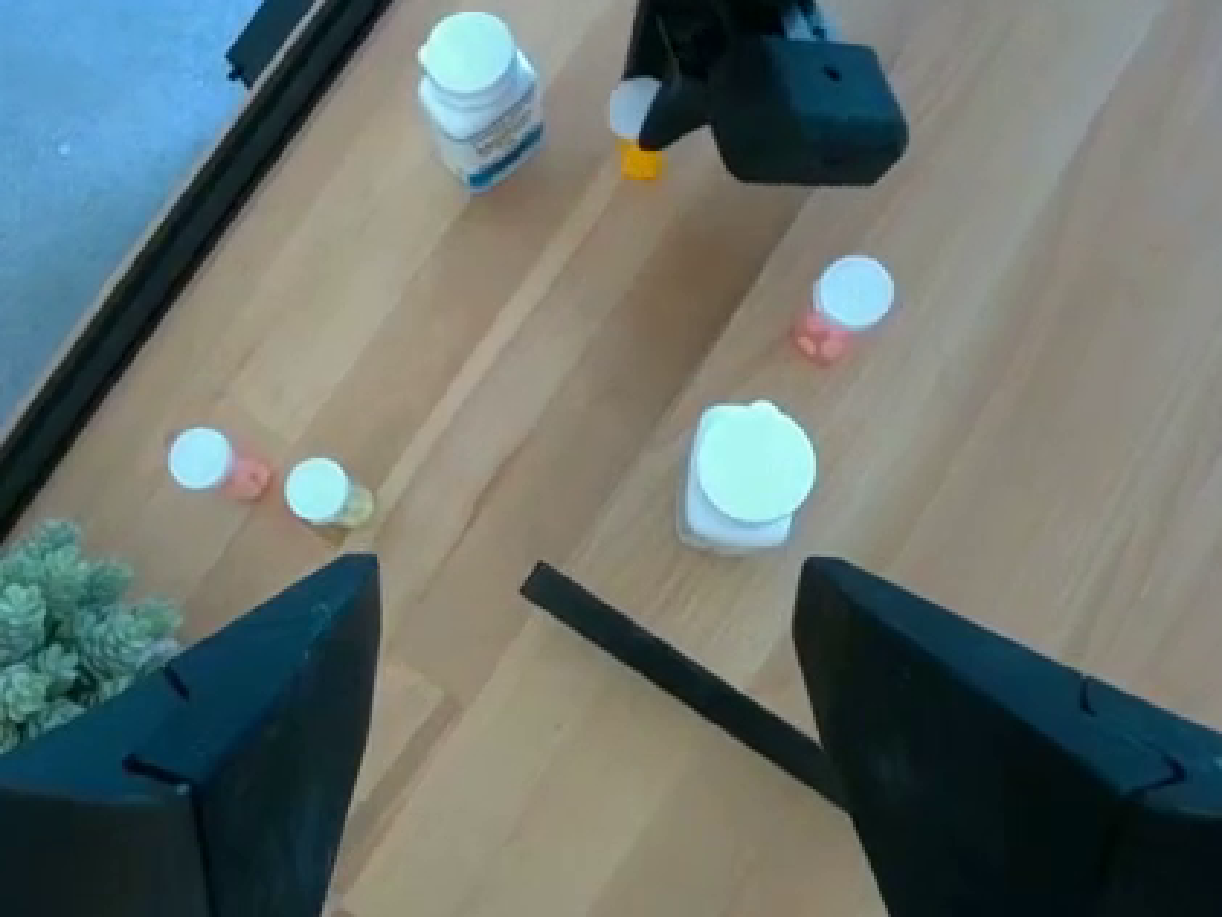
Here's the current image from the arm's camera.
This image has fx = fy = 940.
The width across the white cap at (756, 459) works out to 39 mm.
To grasp the small white-capped bottle at (477, 91), the gripper must open about 51 mm.
The distance between the lens and the plant is 334 mm.
The distance between the lens and the white cap at (756, 459) is 314 mm.
The distance between the lens and the small white-capped bottle at (477, 91) is 403 mm.
The actual distance between the small white-capped bottle at (477, 91) and the white cap at (756, 459) is close to 205 mm.
